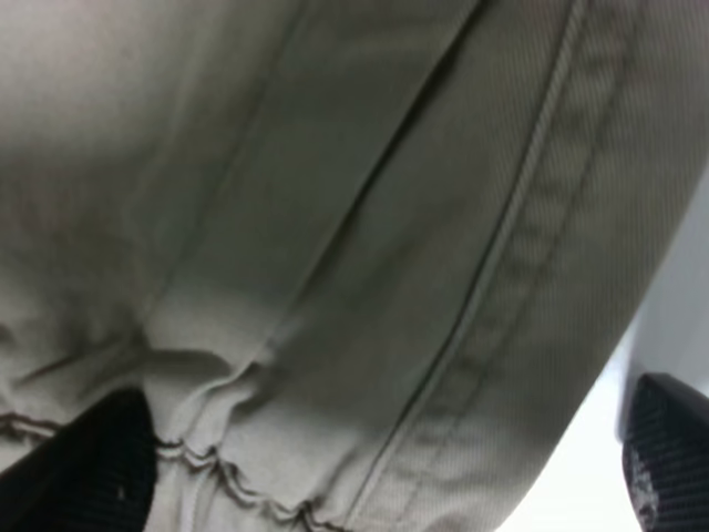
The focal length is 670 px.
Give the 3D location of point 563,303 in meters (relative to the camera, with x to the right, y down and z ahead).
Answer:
(0.034, 0.006, 0.110)

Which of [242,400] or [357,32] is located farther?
[242,400]

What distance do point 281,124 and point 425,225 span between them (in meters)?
0.028

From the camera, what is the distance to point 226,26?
9.9cm

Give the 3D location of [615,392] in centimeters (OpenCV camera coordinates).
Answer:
(4.6, 2.3, 11.9)

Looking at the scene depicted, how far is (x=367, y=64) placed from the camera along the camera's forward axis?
10.0 centimetres

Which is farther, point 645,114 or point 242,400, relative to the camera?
point 242,400

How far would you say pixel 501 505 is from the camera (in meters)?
0.126

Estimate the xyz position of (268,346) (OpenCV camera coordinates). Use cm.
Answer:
(-1.5, 1.5, 11.7)

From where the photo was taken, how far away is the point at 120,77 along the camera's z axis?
102 millimetres

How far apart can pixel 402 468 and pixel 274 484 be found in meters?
0.024

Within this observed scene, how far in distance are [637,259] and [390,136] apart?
4.4 cm

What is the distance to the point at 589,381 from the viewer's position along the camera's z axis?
0.384 feet

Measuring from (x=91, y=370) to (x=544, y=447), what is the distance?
82 millimetres

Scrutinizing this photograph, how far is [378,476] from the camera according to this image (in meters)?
0.123

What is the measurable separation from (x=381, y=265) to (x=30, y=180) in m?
0.058

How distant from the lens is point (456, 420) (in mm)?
118

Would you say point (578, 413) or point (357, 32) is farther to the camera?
point (578, 413)

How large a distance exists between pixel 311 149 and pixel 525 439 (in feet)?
0.209

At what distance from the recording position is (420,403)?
0.384ft

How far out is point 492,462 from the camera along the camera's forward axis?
12.2cm
